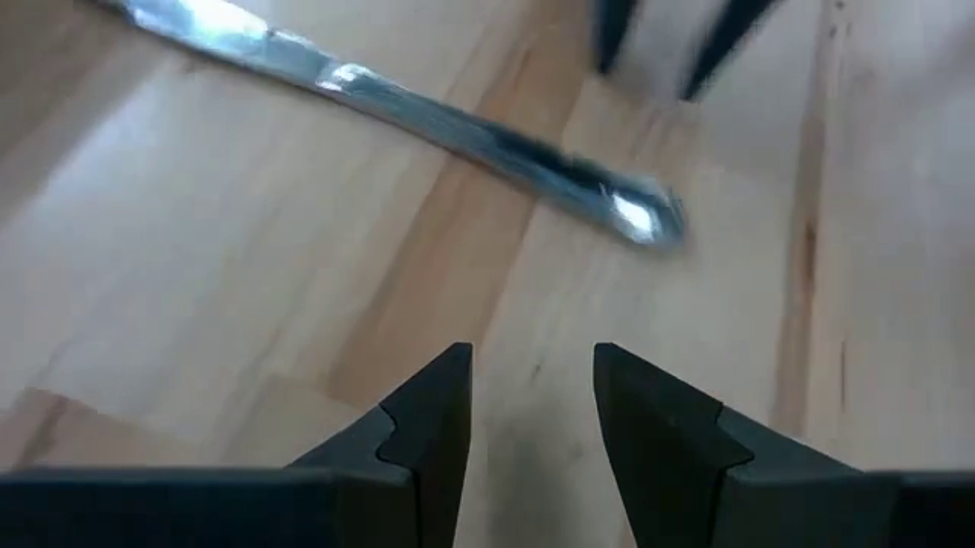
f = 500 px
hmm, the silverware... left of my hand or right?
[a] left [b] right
b
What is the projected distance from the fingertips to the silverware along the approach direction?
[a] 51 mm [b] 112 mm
a
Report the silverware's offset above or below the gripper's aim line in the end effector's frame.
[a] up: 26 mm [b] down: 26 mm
a
